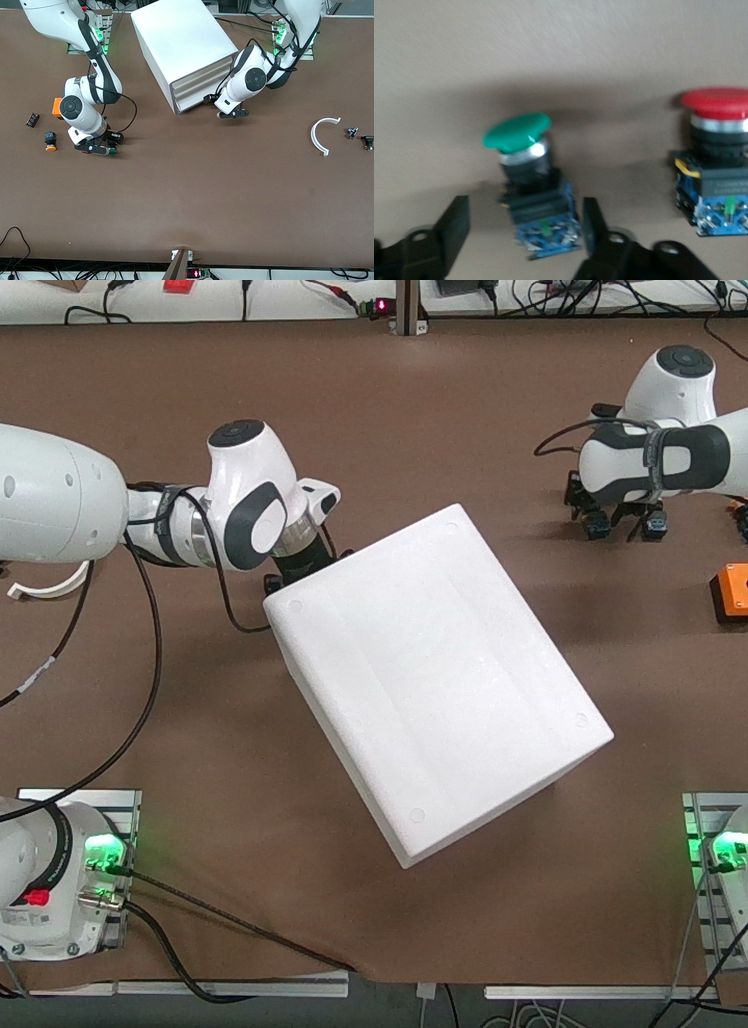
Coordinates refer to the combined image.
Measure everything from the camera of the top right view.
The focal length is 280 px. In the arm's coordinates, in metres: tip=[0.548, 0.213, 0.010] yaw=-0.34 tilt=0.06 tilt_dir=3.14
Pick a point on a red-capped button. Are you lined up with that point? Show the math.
Red-capped button: pixel (724, 159)
Spot straight below the gripper: (527, 210)
Gap right in the image ≈ 0.107 m
Gap up in the image ≈ 0.035 m
Image right, in the arm's axes = (cos(yaw), sin(yaw)) = (cos(-0.34), sin(-0.34)) = (0.943, -0.333)
Image up, in the arm's axes = (-sin(yaw), cos(yaw)) = (0.333, 0.943)
Move = gap right · image right + gap up · image up = 0.107 · (0.943, -0.333) + 0.035 · (0.333, 0.943) = (0.113, -0.003) m
Target = tip + move = (0.548, 0.213) + (0.113, -0.003) = (0.661, 0.210) m
Distance to move = √(0.113² + (-0.003)²) = 0.113 m
Lined up (within 0.02 m)? 0.113 ≥ 0.02, so no
